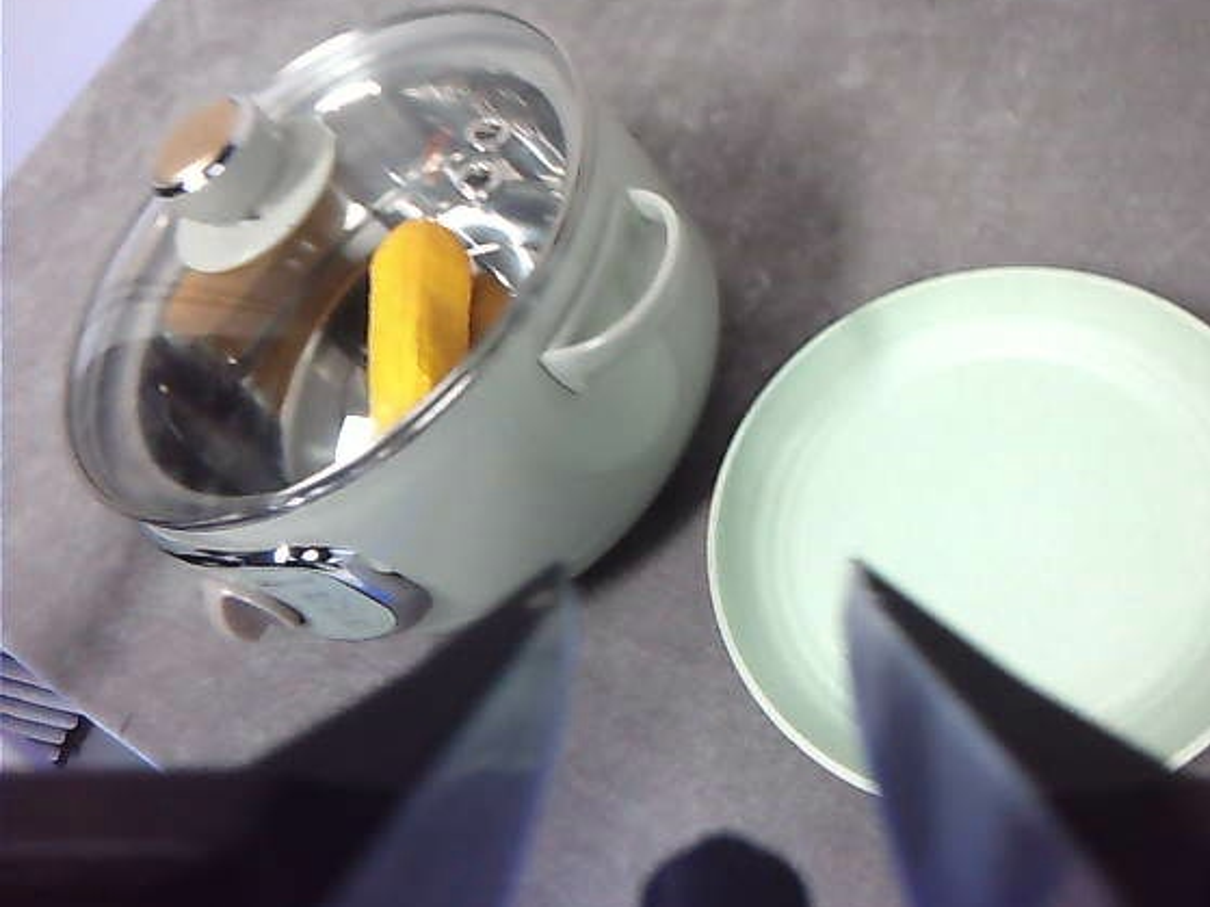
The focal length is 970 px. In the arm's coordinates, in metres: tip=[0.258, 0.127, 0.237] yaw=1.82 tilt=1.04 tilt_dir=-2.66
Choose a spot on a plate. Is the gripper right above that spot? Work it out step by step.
Plate: pixel (1018, 511)
Spot straight below the gripper: (959, 880)
Error right in the image ≈ 0.040 m
Error up in the image ≈ 0.117 m
Image right, in the arm's axes = (cos(yaw), sin(yaw)) = (cos(1.82), sin(1.82)) = (-0.247, 0.969)
Image up, in the arm's axes = (-sin(yaw), cos(yaw)) = (-0.969, -0.247)
Move = error right × image right + error up × image up = 0.040 × (-0.247, 0.969) + 0.117 × (-0.969, -0.247) = (-0.123, 0.010) m
Goal = tip + move = (0.258, 0.127) + (-0.123, 0.010) = (0.135, 0.137) m
Distance to move = √((-0.123)² + 0.010²) = 0.123 m
Lined up (within 0.02 m)? 0.123 ≥ 0.02, so no
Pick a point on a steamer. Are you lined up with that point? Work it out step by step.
Steamer: pixel (583, 423)
Spot straight below the gripper: (959, 880)
Error right in the image ≈ -0.100 m
Error up in the image ≈ 0.138 m
Image right, in the arm's axes = (cos(yaw), sin(yaw)) = (cos(1.82), sin(1.82)) = (-0.247, 0.969)
Image up, in the arm's axes = (-sin(yaw), cos(yaw)) = (-0.969, -0.247)
Move = error right × image right + error up × image up = -0.100 × (-0.247, 0.969) + 0.138 × (-0.969, -0.247) = (-0.109, -0.131) m
Goal = tip + move = (0.258, 0.127) + (-0.109, -0.131) = (0.149, -0.004) m
Distance to move = √((-0.109)² + (-0.131)²) = 0.170 m
Lined up (within 0.02 m)? 0.170 ≥ 0.02, so no
